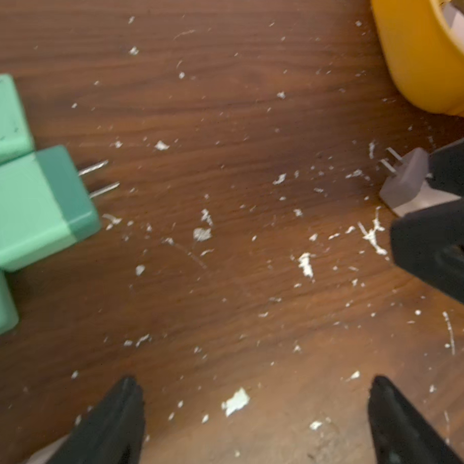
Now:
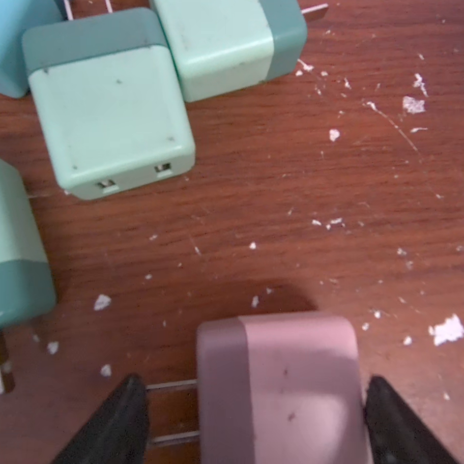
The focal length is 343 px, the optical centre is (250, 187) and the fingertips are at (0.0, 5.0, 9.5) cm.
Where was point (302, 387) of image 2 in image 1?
out of view
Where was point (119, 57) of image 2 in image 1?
out of view
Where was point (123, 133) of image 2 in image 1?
out of view
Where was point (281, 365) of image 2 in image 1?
out of view
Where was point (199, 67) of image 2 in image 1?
[8, 256]
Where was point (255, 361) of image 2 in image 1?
out of view
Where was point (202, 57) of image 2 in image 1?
[10, 248]
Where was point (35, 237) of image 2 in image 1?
out of view
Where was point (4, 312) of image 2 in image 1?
out of view
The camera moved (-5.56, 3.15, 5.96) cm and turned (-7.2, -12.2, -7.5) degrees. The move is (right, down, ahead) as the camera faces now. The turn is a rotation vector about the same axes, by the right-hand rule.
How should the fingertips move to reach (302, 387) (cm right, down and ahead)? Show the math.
Match in image 1: out of view, so can't triangulate
Depth ≈ 8.7 cm
Right of the camera ≈ 1.3 cm
Down from the camera ≈ 4.7 cm
From the fingertips = (right, down, depth) - fingertips = (1.3, 4.7, 8.7) - (0.0, 5.0, 9.5) = (1.3, -0.3, -0.8) cm
Between the fingers? yes
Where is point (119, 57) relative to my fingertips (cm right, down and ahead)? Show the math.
Match in image 1: out of view, so can't triangulate
Depth ≈ 10.1 cm
Right of the camera ≈ -3.9 cm
Down from the camera ≈ -3.6 cm
From the fingertips = (right, down, depth) - fingertips = (-3.9, -3.6, 10.1) - (0.0, 5.0, 9.5) = (-3.9, -8.6, 0.6) cm
Between the fingers? no
